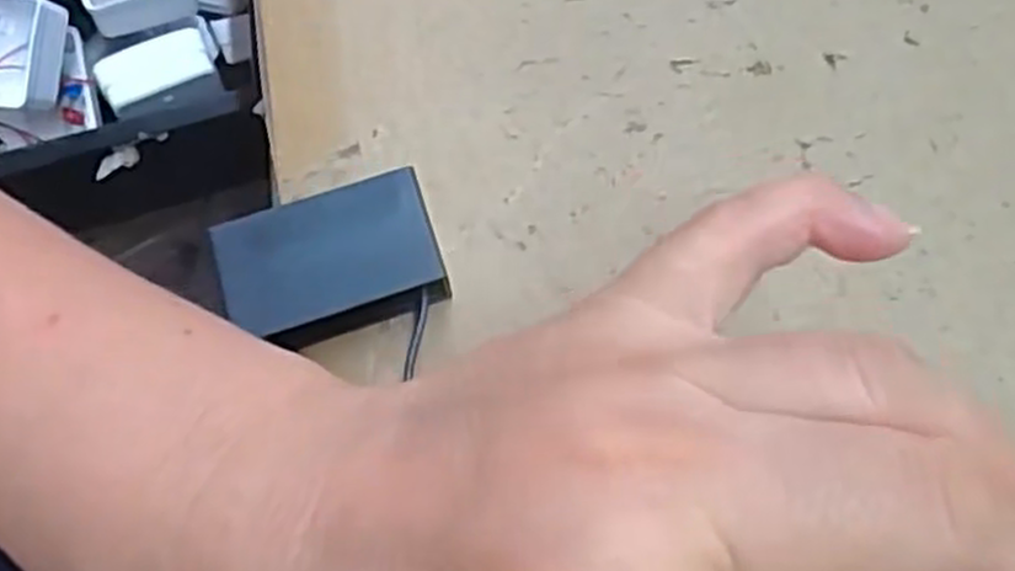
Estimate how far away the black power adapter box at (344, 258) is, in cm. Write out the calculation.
Opposite edges: (223, 298), (434, 232)
Real span ≈ 5.0 cm
Span in pixels = √((434 − 223)² + (298 − 232)²) = 221 px
Focal length ≈ 930 px
Depth = focal length × real span ÷ span in pixels = 930 × 5.0 ÷ 221 = 21.0 cm
